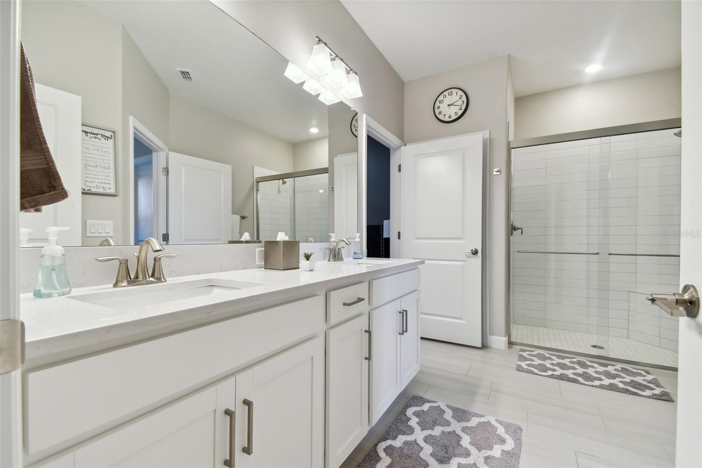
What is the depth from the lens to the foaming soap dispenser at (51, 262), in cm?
81.8
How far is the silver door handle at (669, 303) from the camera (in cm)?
56.0
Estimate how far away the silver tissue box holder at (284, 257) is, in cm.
153.3
